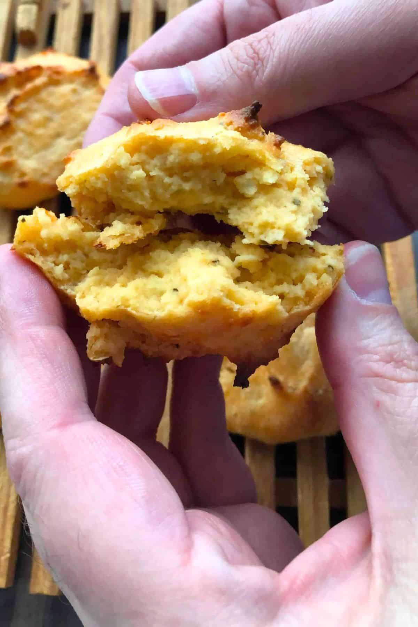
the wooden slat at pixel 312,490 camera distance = 0.243 m
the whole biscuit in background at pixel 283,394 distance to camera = 0.247 m
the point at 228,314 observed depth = 0.158 m
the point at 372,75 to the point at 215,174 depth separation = 0.030 m
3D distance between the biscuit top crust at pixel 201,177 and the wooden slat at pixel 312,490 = 0.120 m
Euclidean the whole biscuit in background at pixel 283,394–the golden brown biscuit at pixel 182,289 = 0.096 m
